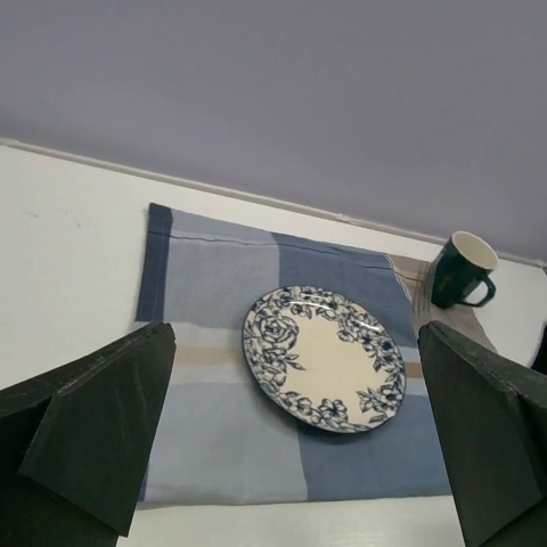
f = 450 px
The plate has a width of 215 millimetres.
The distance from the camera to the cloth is 433 millimetres.
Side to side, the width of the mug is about 96 millimetres.
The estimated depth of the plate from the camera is 555 millimetres.
